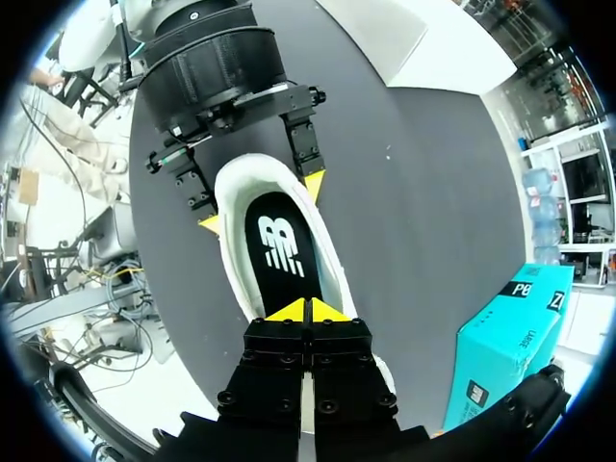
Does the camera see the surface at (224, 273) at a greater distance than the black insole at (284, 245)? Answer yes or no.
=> yes
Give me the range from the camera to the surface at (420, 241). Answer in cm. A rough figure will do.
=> 23 centimetres
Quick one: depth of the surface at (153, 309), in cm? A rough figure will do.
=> 72 centimetres
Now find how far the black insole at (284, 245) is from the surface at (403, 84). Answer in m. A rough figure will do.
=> 0.30 metres
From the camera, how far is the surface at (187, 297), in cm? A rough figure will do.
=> 20 centimetres
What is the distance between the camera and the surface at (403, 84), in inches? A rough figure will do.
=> 9 inches
